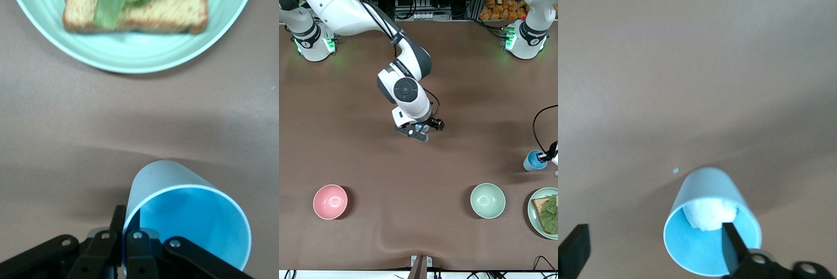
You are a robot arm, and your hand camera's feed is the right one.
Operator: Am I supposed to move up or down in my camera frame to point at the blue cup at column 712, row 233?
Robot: down
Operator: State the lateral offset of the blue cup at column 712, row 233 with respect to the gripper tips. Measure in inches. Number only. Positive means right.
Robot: 2.0
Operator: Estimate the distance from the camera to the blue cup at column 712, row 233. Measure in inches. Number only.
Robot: 8.8
